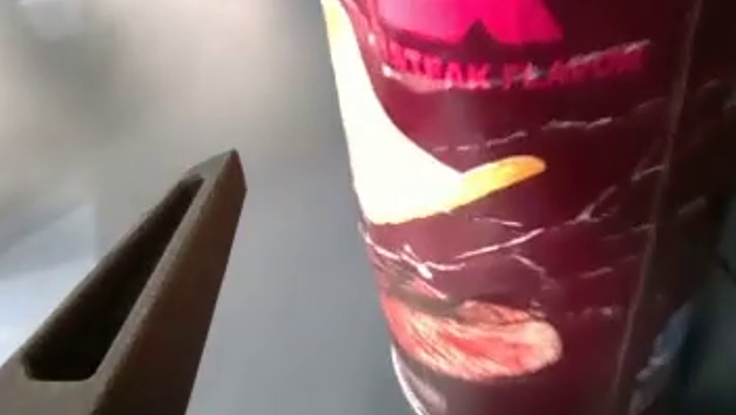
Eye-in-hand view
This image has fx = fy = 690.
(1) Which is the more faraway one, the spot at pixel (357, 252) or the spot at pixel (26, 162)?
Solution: The more distant is the spot at pixel (26, 162).
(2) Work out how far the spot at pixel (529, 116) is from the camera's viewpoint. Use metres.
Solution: Around 0.074 m.
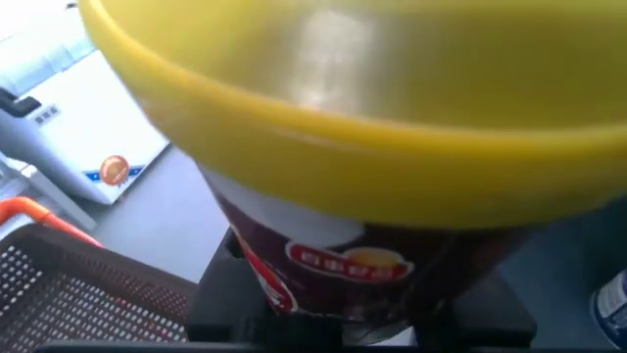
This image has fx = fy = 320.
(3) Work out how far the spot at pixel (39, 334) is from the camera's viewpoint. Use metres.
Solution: Around 0.430 m.
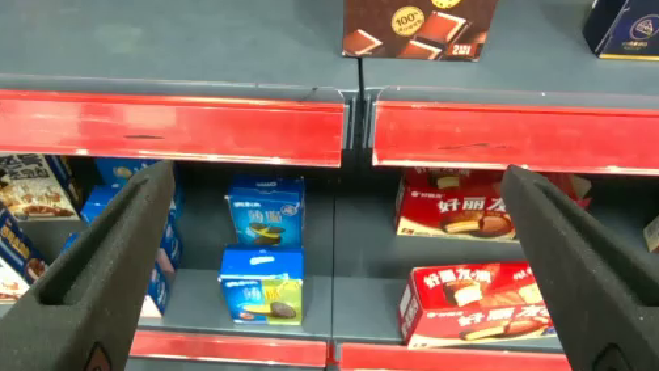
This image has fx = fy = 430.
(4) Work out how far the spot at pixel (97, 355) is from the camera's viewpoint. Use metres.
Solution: Around 0.074 m.
